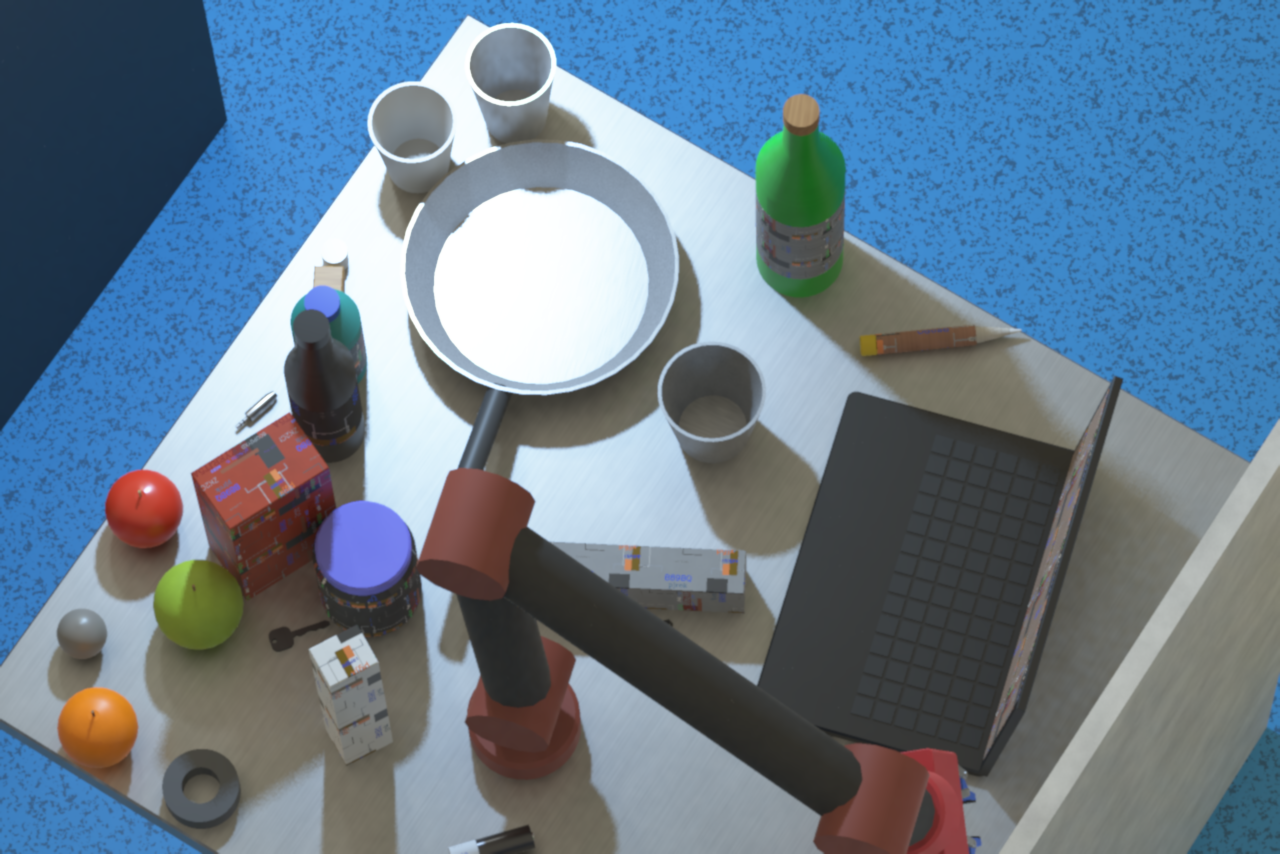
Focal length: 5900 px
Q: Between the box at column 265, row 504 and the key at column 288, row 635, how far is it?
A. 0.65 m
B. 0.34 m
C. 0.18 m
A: C
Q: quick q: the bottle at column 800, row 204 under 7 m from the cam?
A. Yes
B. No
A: A
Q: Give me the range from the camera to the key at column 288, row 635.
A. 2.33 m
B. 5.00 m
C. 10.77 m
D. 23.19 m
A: B
